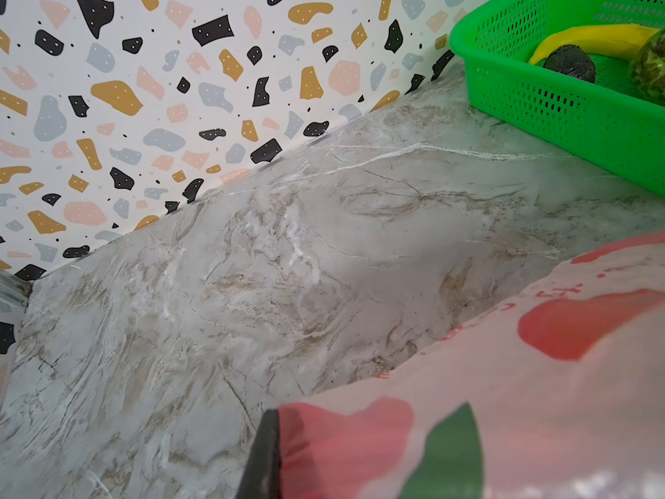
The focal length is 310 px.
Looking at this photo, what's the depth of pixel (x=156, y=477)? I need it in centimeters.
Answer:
28.6 cm, roughly.
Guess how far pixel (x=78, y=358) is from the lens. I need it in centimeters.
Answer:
Roughly 37.2 cm.
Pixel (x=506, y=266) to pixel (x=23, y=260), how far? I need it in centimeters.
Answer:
It comes to 71.7 cm.
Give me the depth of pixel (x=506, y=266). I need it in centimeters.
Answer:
I'd say 35.6 cm.
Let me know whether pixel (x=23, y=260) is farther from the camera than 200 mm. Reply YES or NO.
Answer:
YES
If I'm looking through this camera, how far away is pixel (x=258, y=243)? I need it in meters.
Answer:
0.428 m from the camera.
